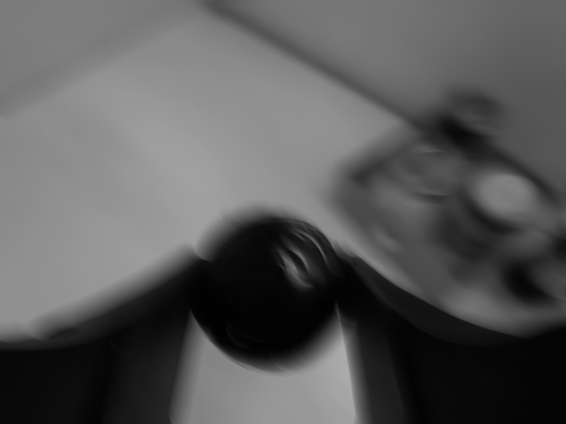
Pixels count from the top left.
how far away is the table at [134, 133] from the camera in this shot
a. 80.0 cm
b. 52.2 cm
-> b
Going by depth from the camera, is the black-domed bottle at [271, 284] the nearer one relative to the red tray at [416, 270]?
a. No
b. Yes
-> b
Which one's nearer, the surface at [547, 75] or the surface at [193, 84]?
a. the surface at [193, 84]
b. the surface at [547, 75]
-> b
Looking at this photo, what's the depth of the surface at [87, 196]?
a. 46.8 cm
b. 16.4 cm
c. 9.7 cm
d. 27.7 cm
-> a
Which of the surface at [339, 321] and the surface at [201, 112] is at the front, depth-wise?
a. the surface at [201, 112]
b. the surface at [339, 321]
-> b
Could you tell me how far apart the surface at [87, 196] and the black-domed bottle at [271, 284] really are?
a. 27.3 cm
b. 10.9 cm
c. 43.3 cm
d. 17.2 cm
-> c
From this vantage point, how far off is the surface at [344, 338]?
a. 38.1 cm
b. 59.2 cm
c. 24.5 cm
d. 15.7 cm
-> a
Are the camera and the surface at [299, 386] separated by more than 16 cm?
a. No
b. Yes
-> b
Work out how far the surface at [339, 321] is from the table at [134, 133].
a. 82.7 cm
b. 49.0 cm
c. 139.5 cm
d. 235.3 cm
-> b
